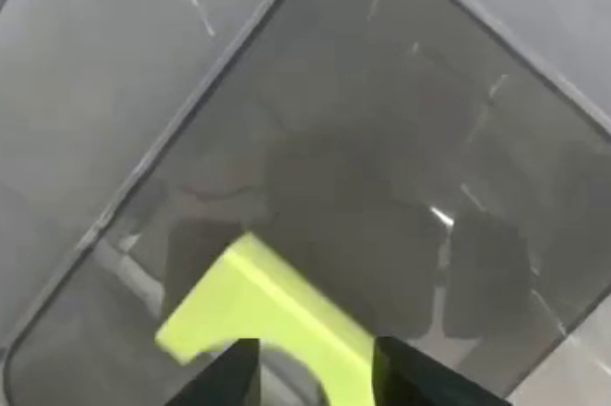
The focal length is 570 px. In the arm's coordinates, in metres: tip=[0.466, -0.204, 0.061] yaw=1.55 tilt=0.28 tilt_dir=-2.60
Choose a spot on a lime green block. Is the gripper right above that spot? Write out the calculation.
Lime green block: at (252, 318)
Going straight down, the gripper lands at: (336, 346)
Error right in the picture ≈ -0.019 m
Error up in the picture ≈ 0.006 m
Picture right, in the arm's axes = (cos(yaw), sin(yaw)) = (cos(1.55), sin(1.55)) = (0.021, 1.000)
Picture up, in the arm's axes = (-sin(yaw), cos(yaw)) = (-1.000, 0.021)
Move = error right × picture right + error up × picture up = -0.019 × (0.021, 1.000) + 0.006 × (-1.000, 0.021) = (-0.006, -0.019) m
New position = tip + move = (0.466, -0.204) + (-0.006, -0.019) = (0.460, -0.223) m
Length of the move = √((-0.006)² + (-0.019)²) = 0.01992 m
Lined up (within 0.02 m)? 0.01992 < 0.02, so yes
